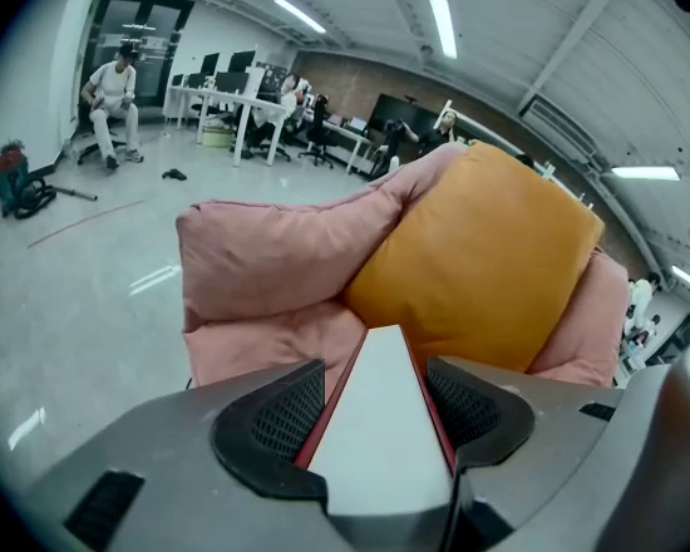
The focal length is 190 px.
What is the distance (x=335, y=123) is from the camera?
330.1 cm

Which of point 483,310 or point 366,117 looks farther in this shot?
point 366,117

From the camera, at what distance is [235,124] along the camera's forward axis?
2095mm

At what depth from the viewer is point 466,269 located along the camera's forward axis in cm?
26.1

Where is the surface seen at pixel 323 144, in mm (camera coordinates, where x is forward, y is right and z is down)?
(2882, -430, -2255)

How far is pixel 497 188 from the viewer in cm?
26.5

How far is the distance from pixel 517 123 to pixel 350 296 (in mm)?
4302

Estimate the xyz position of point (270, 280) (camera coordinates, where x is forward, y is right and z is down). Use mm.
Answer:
(248, -100, 6)

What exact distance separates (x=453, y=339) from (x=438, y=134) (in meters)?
2.688

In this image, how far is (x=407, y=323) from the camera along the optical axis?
29.4 cm

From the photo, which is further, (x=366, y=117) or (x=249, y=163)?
(x=366, y=117)

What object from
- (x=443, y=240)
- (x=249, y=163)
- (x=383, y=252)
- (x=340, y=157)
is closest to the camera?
(x=443, y=240)

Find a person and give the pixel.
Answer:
(113, 98)

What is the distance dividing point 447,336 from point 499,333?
8.3 cm

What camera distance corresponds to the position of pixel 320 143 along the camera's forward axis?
286.4 centimetres

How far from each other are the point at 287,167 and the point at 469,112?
3.309m

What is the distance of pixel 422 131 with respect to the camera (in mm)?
2504

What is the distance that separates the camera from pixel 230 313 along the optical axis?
241mm
